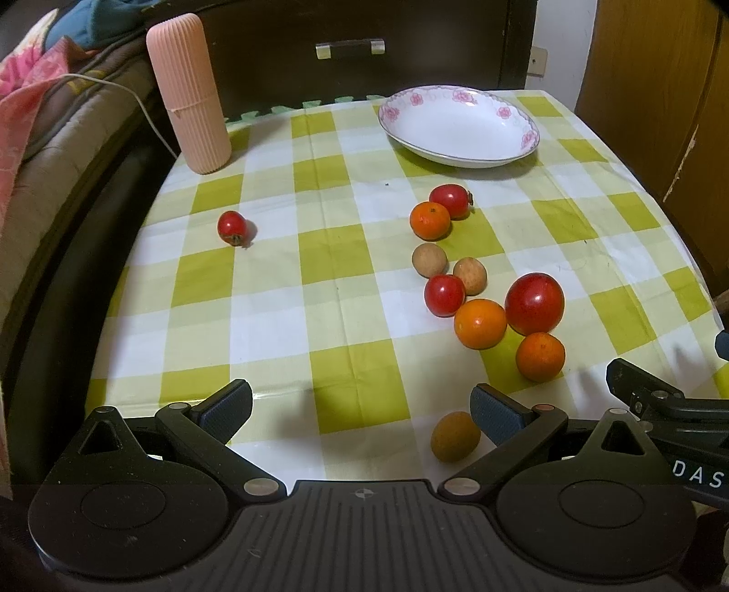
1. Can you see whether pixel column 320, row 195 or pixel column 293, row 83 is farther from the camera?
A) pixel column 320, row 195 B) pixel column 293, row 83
B
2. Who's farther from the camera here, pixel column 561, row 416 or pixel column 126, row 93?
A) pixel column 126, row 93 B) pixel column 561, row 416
A
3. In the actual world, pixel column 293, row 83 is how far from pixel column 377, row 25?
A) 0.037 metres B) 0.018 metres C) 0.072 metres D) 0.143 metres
D
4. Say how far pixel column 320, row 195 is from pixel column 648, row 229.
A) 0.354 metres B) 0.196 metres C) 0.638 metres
A
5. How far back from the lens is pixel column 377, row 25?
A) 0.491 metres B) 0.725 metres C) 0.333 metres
C
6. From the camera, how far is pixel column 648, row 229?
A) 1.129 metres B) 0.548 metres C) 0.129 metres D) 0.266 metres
D
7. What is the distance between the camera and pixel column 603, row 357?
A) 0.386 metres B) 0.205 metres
B
